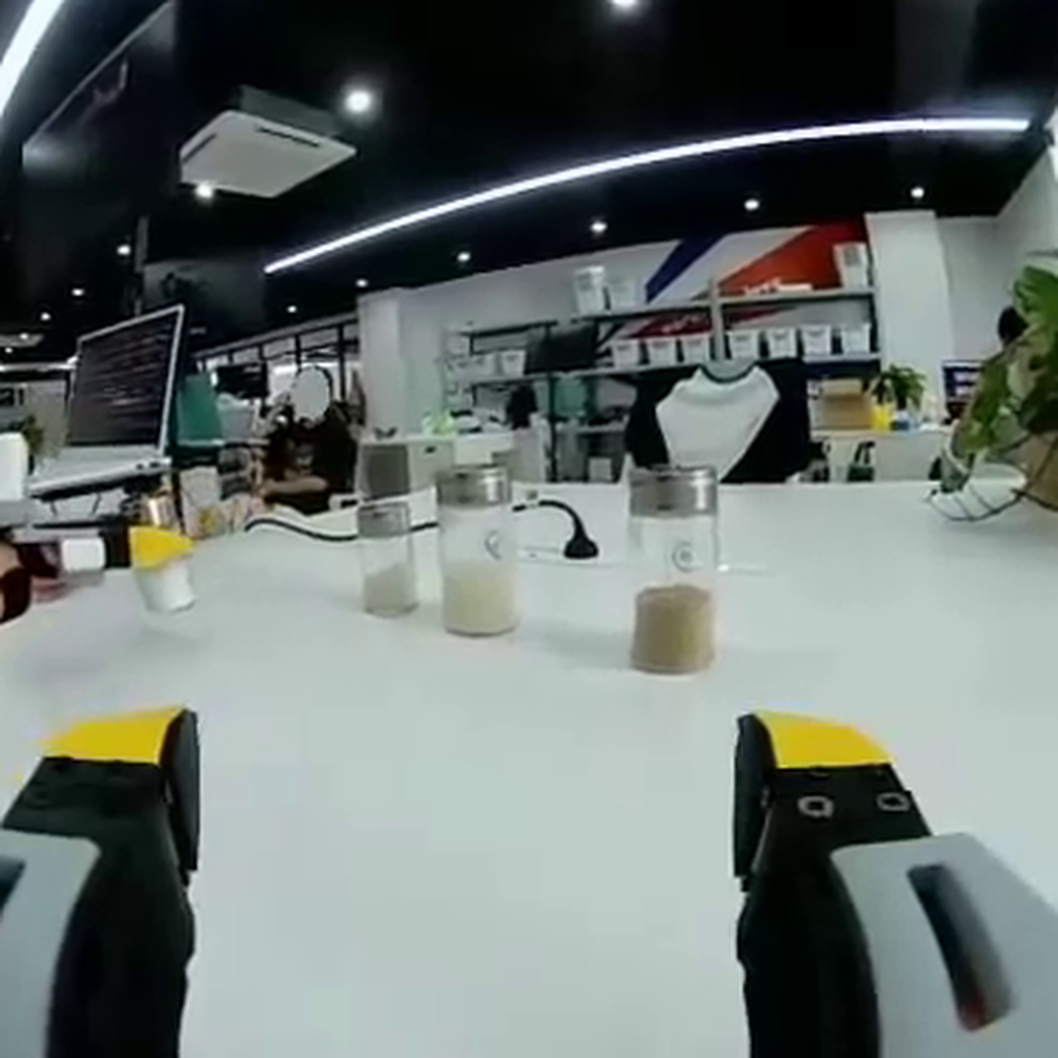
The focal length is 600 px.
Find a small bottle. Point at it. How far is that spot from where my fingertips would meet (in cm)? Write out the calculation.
Where the fingertips would meet: at (514, 695), depth ≈ 12.8 cm
Small bottle: at (476, 516), depth ≈ 41.0 cm
Forward = object depth - fingertip depth = 41.0 - 12.8 = 28.2 cm
Right of the fingertips ≈ -0.3 cm
Down from the fingertips ≈ -1.2 cm
Distance = √(forward² + right² + down²) = √(28.2² + (-0.3)² + (-1.2)²) = 28.2 cm
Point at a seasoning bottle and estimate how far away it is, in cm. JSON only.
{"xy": [676, 550], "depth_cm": 32.1}
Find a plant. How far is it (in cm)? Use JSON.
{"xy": [901, 384], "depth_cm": 239.7}
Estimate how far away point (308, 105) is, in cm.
309.9
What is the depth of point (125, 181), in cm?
72.9
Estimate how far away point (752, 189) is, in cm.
437.2
